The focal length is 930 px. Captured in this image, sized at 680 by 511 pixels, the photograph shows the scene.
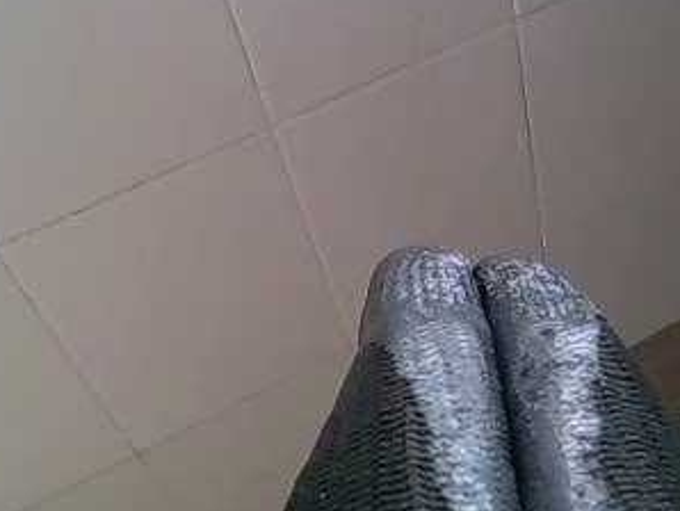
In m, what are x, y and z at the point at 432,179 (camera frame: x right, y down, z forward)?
(0.073, -0.060, 0.721)

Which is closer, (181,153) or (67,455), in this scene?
(181,153)

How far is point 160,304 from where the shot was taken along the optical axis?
0.69 meters

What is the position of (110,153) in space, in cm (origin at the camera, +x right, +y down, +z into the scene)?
(-14.4, -6.4, 59.0)

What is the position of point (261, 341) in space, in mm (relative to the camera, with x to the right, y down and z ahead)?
(-63, 68, 757)

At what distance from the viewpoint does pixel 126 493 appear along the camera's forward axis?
81.1 centimetres

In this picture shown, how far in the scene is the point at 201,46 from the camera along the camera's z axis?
0.56 meters

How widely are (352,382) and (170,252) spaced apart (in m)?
0.60

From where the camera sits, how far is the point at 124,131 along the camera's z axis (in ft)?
1.91

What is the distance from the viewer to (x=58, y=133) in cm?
56.6

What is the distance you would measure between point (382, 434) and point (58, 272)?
0.60m

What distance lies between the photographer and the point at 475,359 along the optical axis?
0.230 feet

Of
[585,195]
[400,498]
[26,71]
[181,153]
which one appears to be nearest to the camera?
[400,498]

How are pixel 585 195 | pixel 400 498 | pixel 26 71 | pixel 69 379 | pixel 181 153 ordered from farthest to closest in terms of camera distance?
1. pixel 585 195
2. pixel 69 379
3. pixel 181 153
4. pixel 26 71
5. pixel 400 498

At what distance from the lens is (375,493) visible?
0.06 meters

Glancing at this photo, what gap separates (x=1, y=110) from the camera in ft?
1.78

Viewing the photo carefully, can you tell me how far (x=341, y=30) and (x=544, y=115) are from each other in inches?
8.30

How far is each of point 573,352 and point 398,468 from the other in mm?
17

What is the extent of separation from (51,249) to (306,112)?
0.19 m

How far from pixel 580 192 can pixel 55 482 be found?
0.50 m

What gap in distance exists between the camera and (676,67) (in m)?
0.75

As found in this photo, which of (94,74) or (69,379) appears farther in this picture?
(69,379)

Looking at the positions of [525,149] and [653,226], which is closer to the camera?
[525,149]
